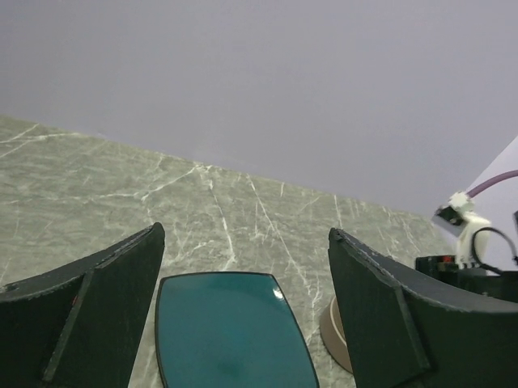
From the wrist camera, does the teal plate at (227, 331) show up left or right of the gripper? The answer is left.
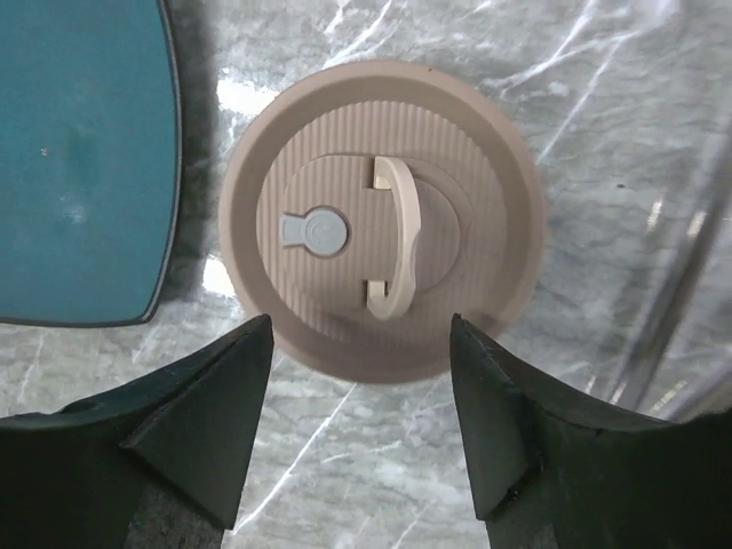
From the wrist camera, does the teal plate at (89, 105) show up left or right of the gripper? The answer is left.
